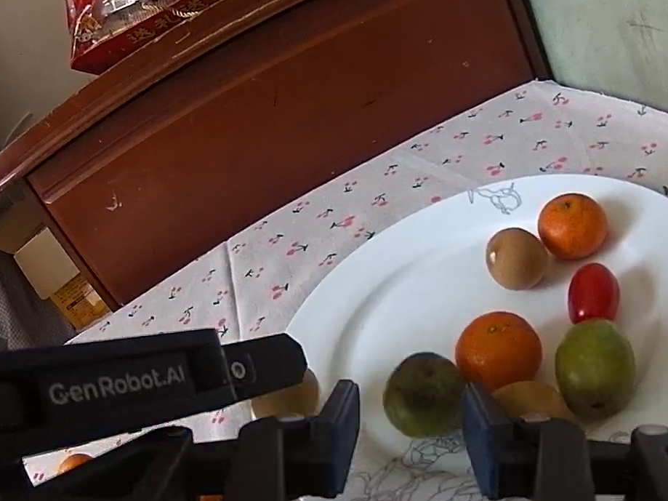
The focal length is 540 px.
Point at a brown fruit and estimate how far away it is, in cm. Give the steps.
Location: (515, 254)
Endpoints: (493, 236), (538, 281)
Span in the image = sqrt((538 - 493)**2 + (281 - 236)**2) = 64 px
Actual span ~ 2.8 cm
Distance from the camera = focal length * actual span / span in the image = 540 * 2.8 / 64 = 23.6 cm
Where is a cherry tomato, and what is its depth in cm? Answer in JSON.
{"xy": [592, 297], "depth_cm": 19.5}
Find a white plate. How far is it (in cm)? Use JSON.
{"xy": [406, 291], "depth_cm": 27.0}
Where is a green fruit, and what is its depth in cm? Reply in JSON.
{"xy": [592, 360], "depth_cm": 16.3}
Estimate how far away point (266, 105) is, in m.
0.400
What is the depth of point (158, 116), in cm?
38.2
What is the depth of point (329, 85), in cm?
40.5
